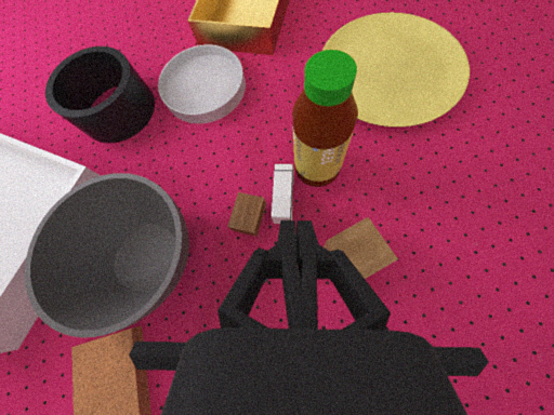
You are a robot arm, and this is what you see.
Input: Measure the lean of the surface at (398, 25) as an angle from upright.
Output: 68°
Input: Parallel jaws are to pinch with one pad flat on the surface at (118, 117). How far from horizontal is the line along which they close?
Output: 0°
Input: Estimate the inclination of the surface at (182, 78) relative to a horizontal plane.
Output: 0°
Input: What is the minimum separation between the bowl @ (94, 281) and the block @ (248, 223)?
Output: 0.035m
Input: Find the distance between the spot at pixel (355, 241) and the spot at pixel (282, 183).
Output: 0.083m
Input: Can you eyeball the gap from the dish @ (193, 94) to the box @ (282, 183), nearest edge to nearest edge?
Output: 0.097m
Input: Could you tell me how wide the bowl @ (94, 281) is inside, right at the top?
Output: 0.114m
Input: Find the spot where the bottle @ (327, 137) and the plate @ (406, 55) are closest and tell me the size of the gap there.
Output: 0.040m
